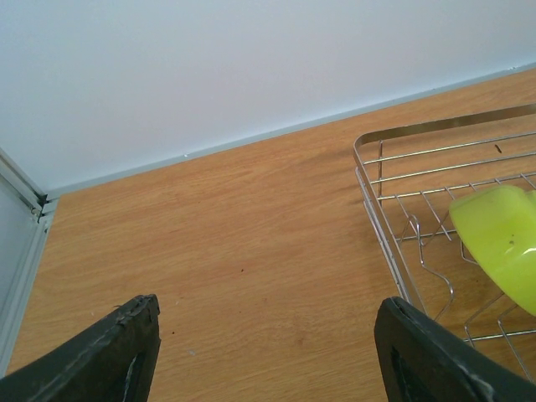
Would moving the gripper 60 cm in its pointing direction leave it still before the rack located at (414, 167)? Yes or no? No
What's the left-right separation from the fingertips to the rack? Right: 20.0 cm
What is the current distance between the fingertips and the lime-yellow bowl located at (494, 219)? 22.7 cm
